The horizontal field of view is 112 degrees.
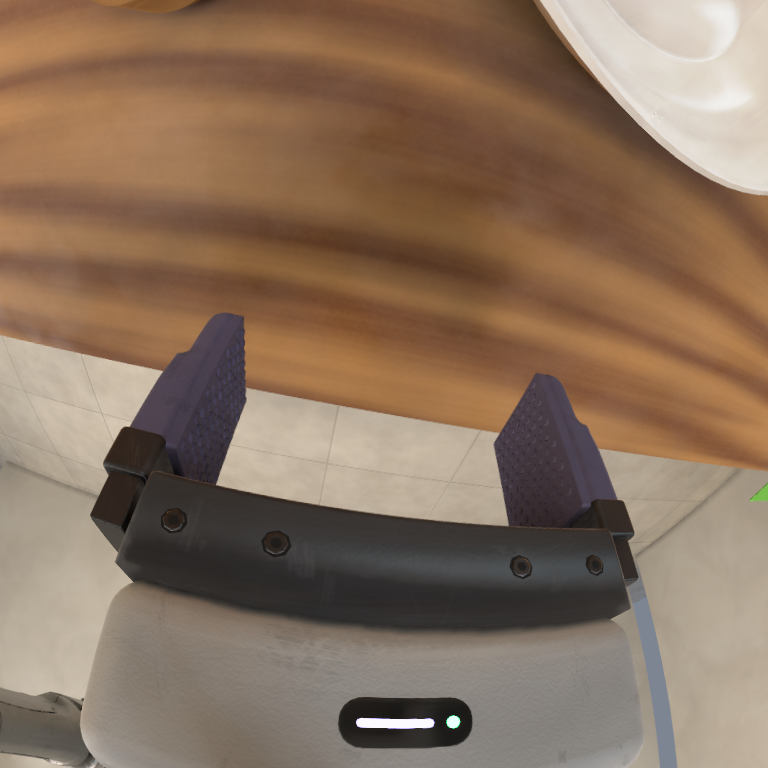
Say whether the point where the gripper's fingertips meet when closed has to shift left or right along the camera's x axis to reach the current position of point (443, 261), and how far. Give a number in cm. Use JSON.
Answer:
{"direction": "right", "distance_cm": 2.4}

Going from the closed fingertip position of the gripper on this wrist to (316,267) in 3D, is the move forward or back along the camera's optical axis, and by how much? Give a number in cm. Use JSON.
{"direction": "forward", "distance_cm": 2.5}

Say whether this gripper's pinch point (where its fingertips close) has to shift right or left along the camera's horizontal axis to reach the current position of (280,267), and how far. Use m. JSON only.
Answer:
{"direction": "left", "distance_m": 0.043}

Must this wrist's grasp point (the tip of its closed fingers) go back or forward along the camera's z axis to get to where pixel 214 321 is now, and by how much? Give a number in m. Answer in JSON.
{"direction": "back", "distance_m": 0.024}

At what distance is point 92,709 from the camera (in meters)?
0.03

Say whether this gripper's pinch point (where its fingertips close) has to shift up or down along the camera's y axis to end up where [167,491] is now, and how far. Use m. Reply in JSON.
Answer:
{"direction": "down", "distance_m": 0.017}

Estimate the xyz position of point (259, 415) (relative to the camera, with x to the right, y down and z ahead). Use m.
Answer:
(-0.435, 0.110, 1.328)

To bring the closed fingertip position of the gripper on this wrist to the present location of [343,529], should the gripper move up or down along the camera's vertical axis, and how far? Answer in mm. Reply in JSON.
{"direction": "down", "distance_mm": 23}

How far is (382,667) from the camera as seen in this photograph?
4.6cm

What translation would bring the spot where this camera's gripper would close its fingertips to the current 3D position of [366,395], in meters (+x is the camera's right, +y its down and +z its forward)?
(-0.009, 0.005, 0.072)

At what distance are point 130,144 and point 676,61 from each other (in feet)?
0.70

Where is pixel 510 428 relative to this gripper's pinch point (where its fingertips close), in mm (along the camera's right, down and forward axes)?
(45, 15, 4)

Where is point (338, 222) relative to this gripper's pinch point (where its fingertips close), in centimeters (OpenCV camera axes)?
(-1.8, -6.4, 1.2)

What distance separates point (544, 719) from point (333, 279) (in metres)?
0.16

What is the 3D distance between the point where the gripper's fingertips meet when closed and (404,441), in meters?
1.28

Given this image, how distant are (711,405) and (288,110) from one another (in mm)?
293

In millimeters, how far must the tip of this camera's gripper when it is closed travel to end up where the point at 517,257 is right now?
78

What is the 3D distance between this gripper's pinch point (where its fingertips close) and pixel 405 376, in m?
0.06

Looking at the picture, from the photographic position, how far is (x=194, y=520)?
57 mm

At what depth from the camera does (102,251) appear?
0.482 feet
